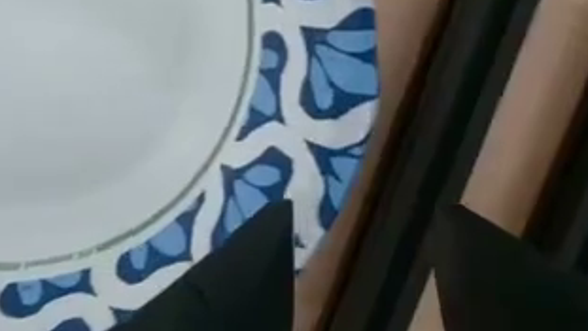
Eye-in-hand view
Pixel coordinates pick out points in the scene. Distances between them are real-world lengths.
How long would a straight line from pixel (405, 326) to pixel (335, 123) be? A rough figure will do. Straight line: 0.07 metres.
Locate a black frame bar and estimate the distance from the camera (meters). Write 'null' for anything that's not in the picture. (466, 135), 0.17 metres
